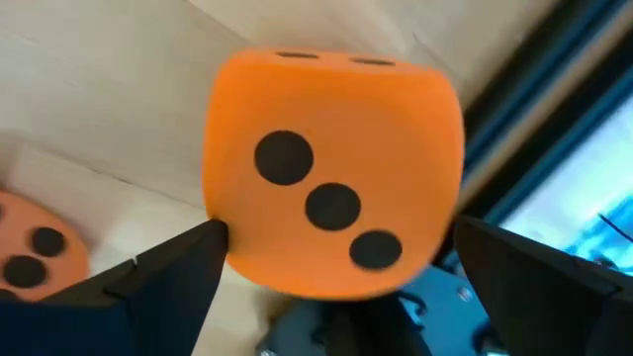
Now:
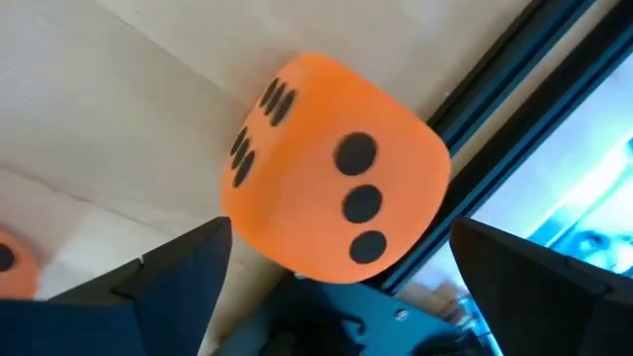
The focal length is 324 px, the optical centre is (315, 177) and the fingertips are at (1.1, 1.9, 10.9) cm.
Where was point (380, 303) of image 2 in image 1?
[439, 280]
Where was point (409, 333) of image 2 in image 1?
[468, 315]
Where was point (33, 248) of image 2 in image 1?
[82, 233]
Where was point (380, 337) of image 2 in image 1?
[439, 318]
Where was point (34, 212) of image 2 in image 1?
[77, 195]
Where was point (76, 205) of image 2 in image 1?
[120, 187]
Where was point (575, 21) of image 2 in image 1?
out of view
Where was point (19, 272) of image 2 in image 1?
[70, 257]
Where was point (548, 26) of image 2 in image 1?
out of view
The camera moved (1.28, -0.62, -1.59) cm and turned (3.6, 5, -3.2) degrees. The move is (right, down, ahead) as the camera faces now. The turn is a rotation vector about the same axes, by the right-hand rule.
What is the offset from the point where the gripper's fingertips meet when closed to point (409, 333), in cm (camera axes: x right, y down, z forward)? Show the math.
Same point in image 1: (468, 315)
Lens distortion: small
Corrected for the turn = (468, 315) rotated by (-3.6, -5, 3.2) degrees = (430, 342)
Disparity in x = 430 - 409 = 21 px
Pixels from centre = 430 - 315 = 115 px
Depth = (focal length * move right - pixels from centre * move ahead) / disparity = (324 * 1.28 - 115 * (-1.59)) / 21 = (414.72 - (-182.85)) / 21 = 597.57 / 21 = 28.5 cm
Right of the camera ~ 8.4 cm
Down from the camera ~ 13.9 cm
Offset = (right, down, depth) - fingertips = (8.4, 13.9, 28.5) - (1.1, 1.9, 10.9) = (7.3, 12.0, 17.6) cm
Between the fingers? no
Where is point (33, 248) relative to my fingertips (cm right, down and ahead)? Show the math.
Same point in image 1: (82, 233)
Lens distortion: small
Corrected for the turn = (82, 233) rotated by (-3.6, -5, 3.2) degrees = (29, 244)
Disparity in x = 29 - 33 = -4 px, too small to triangulate
Depth ~ 17.9 cm
Right of the camera ~ -15.9 cm
Down from the camera ~ 4.0 cm
Offset = (right, down, depth) - fingertips = (-15.9, 4.0, 17.9) - (1.1, 1.9, 10.9) = (-17.0, 2.1, 7.0) cm
Between the fingers? no
